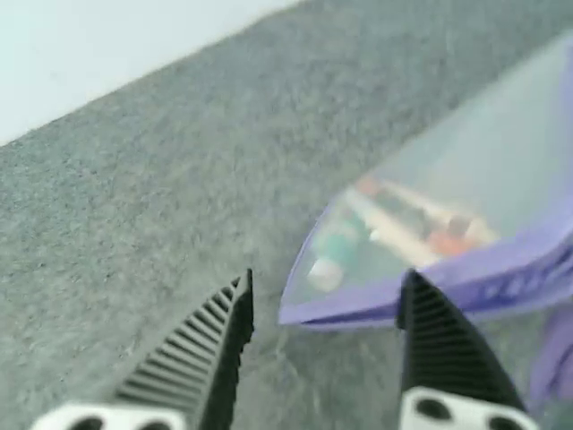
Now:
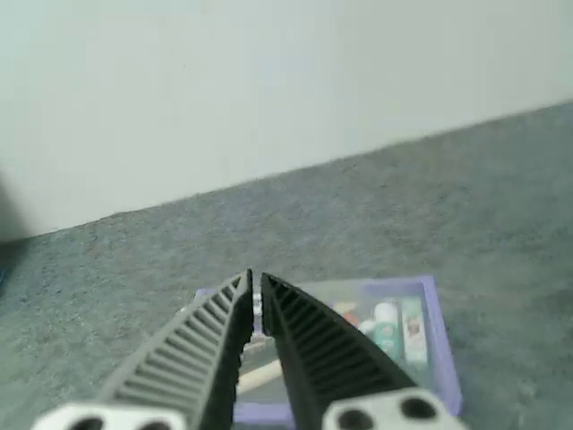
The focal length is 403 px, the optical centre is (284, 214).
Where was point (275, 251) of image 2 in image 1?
[151, 189]
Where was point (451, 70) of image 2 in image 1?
out of view
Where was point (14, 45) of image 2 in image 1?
out of view
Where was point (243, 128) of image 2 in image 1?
[64, 29]
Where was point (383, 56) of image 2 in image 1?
out of view
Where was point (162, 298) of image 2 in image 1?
[21, 286]
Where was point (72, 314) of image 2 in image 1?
out of view
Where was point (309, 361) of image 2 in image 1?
on the gripper
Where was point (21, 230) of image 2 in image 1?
out of view
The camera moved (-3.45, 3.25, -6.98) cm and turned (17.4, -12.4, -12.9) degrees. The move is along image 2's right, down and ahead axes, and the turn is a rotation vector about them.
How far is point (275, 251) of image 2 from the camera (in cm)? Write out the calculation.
In image 1: (151, 189)
Lens distortion: small
Without the rotation = (151, 189) rotated by (-17.4, 12.4, 12.9) degrees = (236, 292)
Disparity in y = 292 − 251 = 41 px
Pixels from centre = 292 − 214 = 78 px
Depth = (focal length × move down − pixels from centre × move ahead) / disparity = (403 × 3.25 − 78 × (-6.98)) / 41 = (1309.75 − (-544.44)) / 41 = 1854.19 / 41 = 45.2 cm
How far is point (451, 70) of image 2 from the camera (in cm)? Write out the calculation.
In image 1: out of view, so can't triangulate
Depth by eye ≈ 59.2 cm
